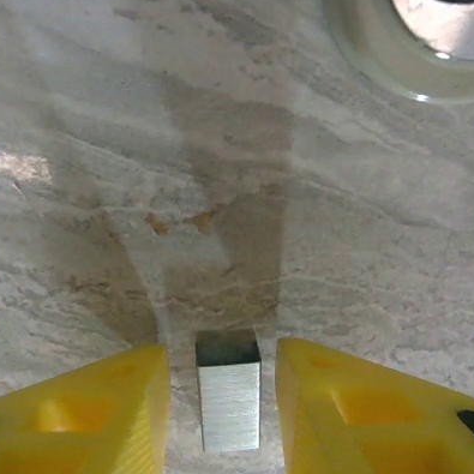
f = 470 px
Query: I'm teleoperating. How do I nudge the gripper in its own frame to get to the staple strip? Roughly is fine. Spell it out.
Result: zero centimetres to the right, one centimetre down, zero centimetres back
